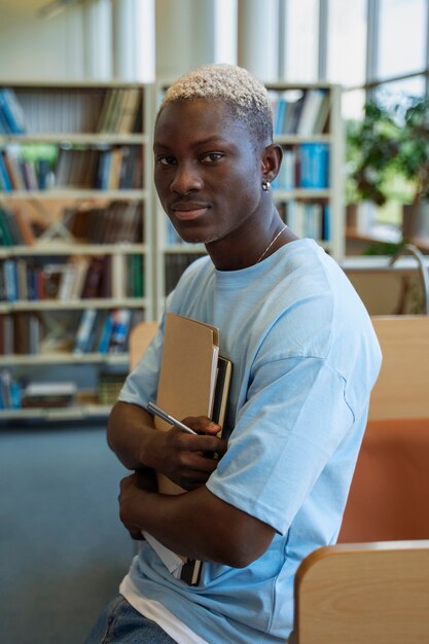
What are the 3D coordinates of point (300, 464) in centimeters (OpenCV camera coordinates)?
(10, 17, 99)

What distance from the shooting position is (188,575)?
1140mm

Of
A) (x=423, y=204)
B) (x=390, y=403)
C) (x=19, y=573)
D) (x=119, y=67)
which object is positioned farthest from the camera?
(x=119, y=67)

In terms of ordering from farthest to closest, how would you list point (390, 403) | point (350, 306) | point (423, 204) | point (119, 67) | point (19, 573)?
point (119, 67)
point (423, 204)
point (19, 573)
point (390, 403)
point (350, 306)

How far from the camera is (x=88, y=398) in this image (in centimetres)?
459

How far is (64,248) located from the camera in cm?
438

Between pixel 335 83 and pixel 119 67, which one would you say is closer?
pixel 335 83

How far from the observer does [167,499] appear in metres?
1.12

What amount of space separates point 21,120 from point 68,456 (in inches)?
69.3

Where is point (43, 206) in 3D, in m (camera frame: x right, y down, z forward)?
(-0.96, -0.65, 4.62)

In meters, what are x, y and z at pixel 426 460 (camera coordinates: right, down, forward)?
(0.38, 0.25, 1.47)

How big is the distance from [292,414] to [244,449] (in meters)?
0.07

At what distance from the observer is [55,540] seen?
9.94ft

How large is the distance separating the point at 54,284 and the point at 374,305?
2.24 m

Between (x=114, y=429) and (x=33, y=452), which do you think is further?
(x=33, y=452)

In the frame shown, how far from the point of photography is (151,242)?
4445 mm

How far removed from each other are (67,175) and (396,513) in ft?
11.0

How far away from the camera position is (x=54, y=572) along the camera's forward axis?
277 cm

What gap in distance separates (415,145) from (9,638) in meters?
4.27

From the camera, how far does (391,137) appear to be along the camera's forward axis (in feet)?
19.3

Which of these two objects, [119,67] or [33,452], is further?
[119,67]

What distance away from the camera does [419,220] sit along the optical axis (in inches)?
227

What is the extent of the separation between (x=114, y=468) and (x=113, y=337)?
36.6 inches
